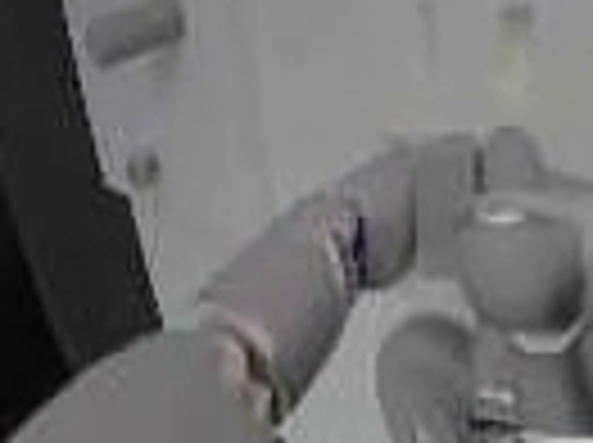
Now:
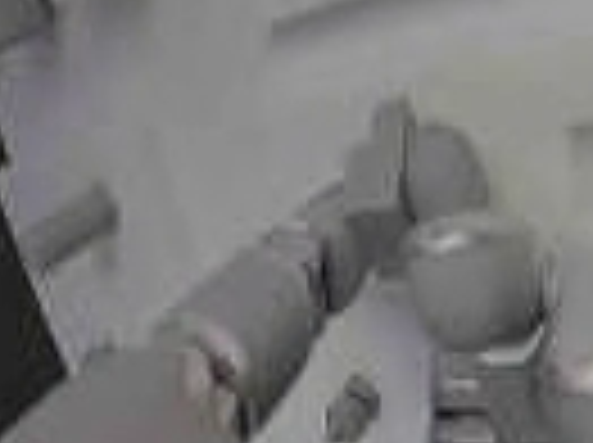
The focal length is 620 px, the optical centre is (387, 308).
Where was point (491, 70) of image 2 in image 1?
out of view
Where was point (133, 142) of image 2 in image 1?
out of view
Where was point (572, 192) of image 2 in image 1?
out of view
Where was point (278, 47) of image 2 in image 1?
out of view
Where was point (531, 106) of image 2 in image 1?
out of view
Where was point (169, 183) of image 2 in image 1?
[244, 0]
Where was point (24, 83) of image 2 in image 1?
out of view
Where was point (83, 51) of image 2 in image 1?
out of view
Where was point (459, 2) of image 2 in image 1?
out of view
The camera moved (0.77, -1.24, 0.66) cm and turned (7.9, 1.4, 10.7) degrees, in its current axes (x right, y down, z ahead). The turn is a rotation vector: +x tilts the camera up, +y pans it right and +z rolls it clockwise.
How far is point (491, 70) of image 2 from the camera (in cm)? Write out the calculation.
Match in image 1: out of view, so can't triangulate
Estimated depth ~ 13.2 cm
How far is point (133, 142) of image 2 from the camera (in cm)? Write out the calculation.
Match in image 1: out of view, so can't triangulate
Estimated depth ~ 20.3 cm
